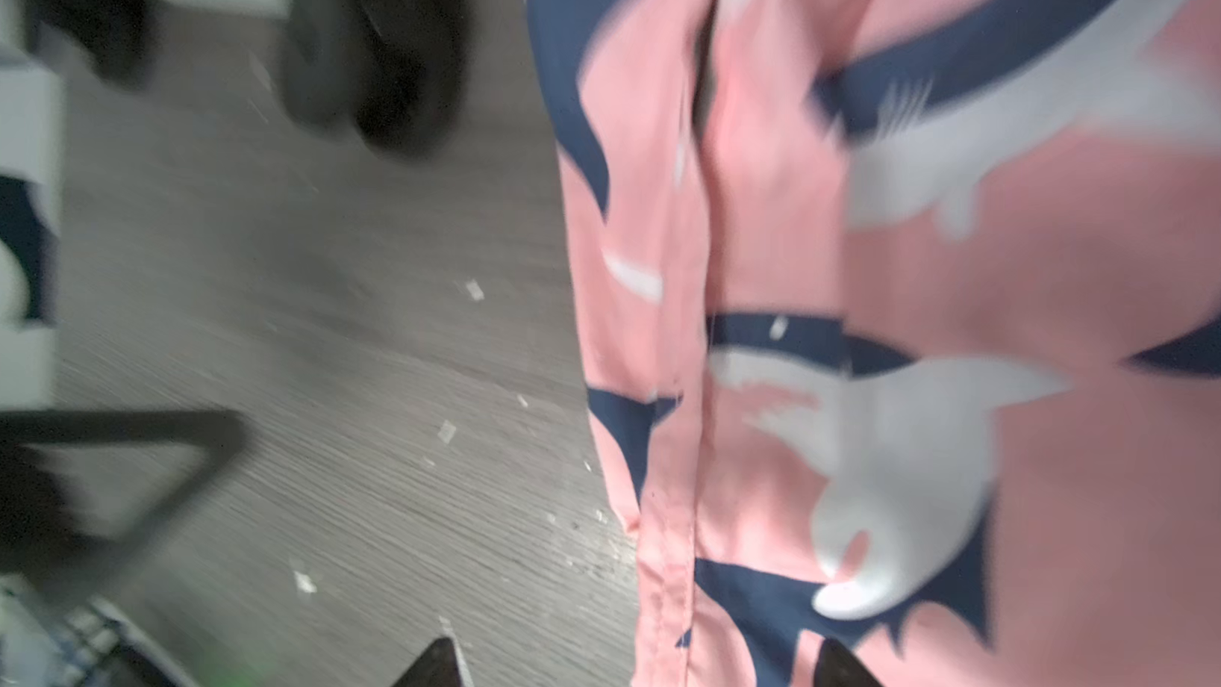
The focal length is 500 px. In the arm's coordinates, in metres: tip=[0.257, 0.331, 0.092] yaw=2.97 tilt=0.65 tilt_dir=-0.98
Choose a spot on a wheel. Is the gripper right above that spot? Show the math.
Wheel: pixel (324, 51)
Spot straight below the gripper: (732, 553)
Error right in the image: about -0.131 m
Error up in the image: about 0.153 m
Image right, in the arm's axes = (cos(yaw), sin(yaw)) = (cos(2.97), sin(2.97)) = (-0.985, 0.171)
Image up, in the arm's axes = (-sin(yaw), cos(yaw)) = (-0.171, -0.985)
Move = error right * image right + error up * image up = -0.131 * (-0.985, 0.171) + 0.153 * (-0.171, -0.985) = (0.103, -0.173) m
Target = tip + move = (0.257, 0.331) + (0.103, -0.173) = (0.360, 0.158) m
Distance to move = sqrt(0.103^2 + (-0.173)^2) = 0.201 m
Lined up (within 0.02 m)? 0.201 >= 0.02, so no
